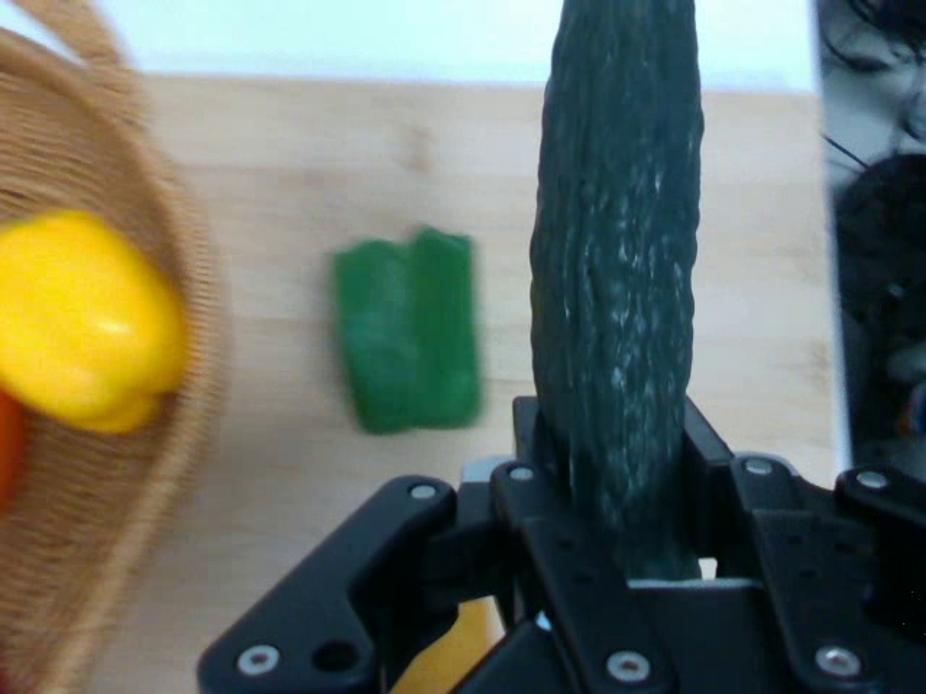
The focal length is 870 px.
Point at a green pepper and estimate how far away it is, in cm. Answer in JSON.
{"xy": [402, 297], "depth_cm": 33.3}
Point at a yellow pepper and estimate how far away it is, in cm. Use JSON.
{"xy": [91, 317], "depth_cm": 31.8}
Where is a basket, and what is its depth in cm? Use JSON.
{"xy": [94, 502], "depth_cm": 36.8}
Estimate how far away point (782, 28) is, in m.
0.413
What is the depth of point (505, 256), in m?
0.390
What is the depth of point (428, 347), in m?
0.331
